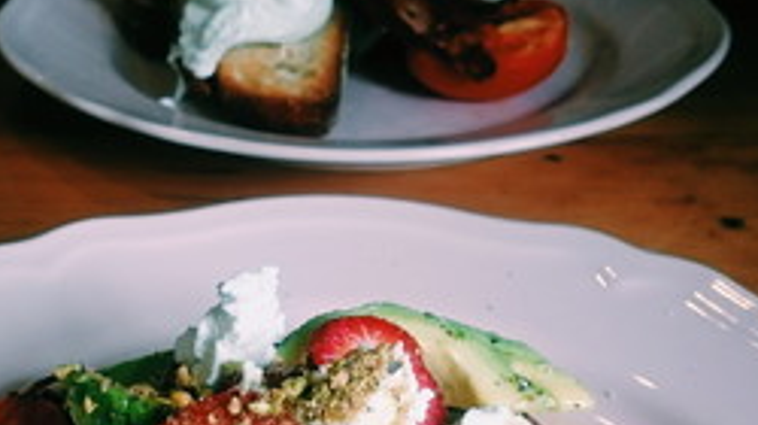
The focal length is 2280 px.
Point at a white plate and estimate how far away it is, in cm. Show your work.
Location: (383, 116)
Endpoints: (25, 74), (723, 50)
Size in pixels = sqrt((723 - 25)^2 + (74 - 50)^2) = 698 px
True size ≈ 22.3 cm
Distance = focal length * true size / size in pixels = 2280 * 22.3 / 698 = 72.8 cm
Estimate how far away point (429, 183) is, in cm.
68.6
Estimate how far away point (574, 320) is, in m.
0.587
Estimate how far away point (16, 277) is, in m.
0.578
